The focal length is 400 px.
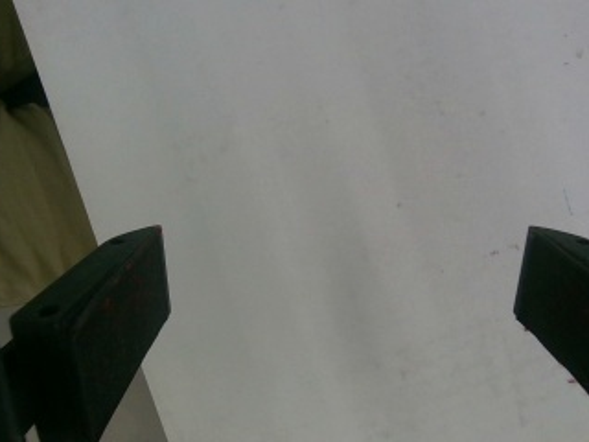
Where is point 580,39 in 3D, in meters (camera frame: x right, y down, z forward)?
(0.148, -0.094, 0.202)

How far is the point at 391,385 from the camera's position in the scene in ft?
0.717

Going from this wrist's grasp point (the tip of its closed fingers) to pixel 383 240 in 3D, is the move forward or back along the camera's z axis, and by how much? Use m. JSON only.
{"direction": "forward", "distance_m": 0.102}

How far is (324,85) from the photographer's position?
21.1 centimetres

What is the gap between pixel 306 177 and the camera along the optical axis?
21.5 centimetres

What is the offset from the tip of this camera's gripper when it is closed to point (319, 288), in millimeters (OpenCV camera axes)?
(2, 28, 106)

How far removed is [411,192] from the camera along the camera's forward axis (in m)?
0.212

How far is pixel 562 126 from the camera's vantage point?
0.672ft

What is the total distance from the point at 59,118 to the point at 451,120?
0.212 metres

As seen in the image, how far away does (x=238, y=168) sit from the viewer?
0.217m

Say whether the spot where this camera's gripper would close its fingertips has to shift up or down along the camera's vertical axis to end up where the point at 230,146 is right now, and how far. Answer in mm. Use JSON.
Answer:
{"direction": "up", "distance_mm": 49}

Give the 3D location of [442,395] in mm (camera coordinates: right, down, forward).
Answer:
(82, 96, 217)

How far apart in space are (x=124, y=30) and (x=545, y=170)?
23.7cm

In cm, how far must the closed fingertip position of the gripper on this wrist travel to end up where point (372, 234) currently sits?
10.7

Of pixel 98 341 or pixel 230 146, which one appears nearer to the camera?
pixel 98 341

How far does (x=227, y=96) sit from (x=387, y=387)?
18.1cm

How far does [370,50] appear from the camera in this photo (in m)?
0.209

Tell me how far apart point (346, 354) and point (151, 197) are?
0.137 meters

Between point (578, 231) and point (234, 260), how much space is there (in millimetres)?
185

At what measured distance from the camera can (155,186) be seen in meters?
0.220

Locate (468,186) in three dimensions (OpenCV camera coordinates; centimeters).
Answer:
(9.2, -1.8, 21.0)

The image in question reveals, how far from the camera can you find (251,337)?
22.1 centimetres

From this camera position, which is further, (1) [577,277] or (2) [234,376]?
(2) [234,376]

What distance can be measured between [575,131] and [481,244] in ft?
0.249
